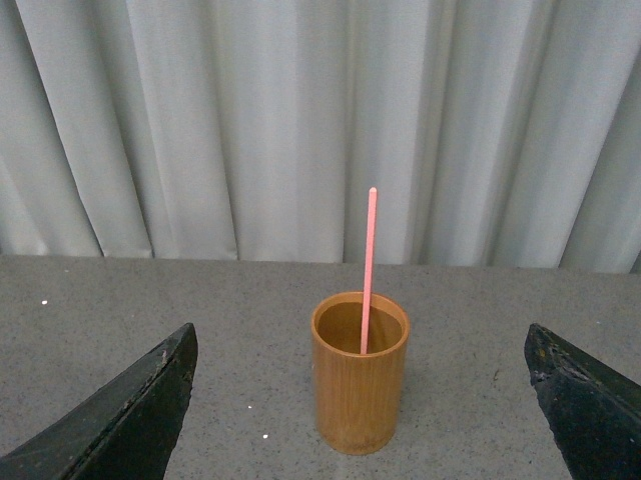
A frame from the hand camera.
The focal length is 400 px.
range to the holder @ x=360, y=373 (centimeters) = 31.1
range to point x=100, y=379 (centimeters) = 44.1
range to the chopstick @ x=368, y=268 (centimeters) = 35.9
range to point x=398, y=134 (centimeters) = 54.7
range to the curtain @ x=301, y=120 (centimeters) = 52.1
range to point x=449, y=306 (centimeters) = 54.9
